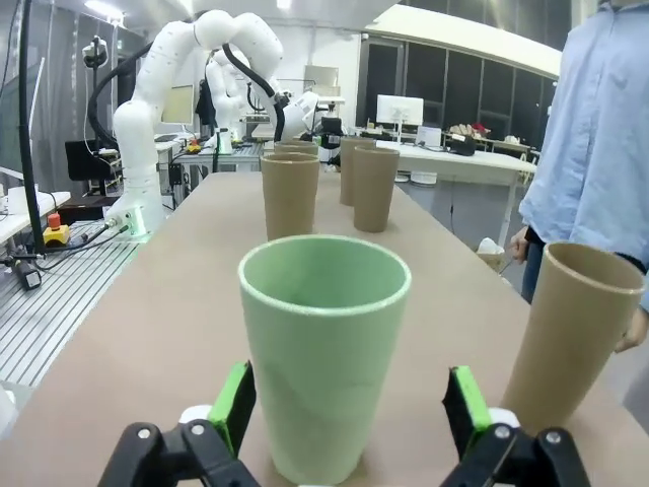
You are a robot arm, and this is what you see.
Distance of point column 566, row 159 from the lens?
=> 0.580 m
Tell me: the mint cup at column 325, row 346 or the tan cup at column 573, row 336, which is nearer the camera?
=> the mint cup
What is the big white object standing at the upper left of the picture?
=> It is a white robot arm.
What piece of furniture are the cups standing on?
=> The cups are standing on a long table.
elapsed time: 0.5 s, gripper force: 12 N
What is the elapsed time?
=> The elapsed time is 0.5 s.
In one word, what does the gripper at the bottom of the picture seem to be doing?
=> Grasping
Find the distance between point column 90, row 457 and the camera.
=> 0.214 m
